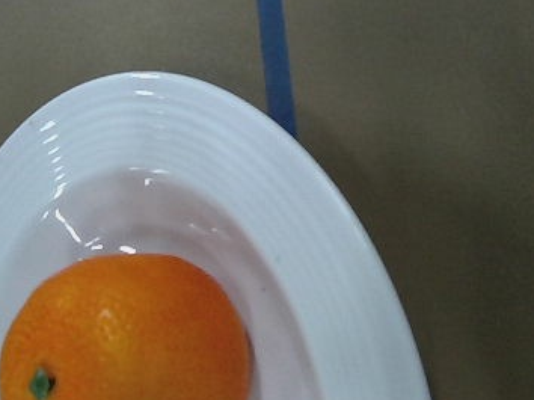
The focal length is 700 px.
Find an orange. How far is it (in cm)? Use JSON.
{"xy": [125, 358], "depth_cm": 18.0}
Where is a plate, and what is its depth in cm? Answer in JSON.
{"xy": [139, 162], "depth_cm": 21.9}
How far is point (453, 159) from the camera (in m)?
0.184
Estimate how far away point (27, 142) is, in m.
0.252
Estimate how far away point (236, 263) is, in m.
0.211
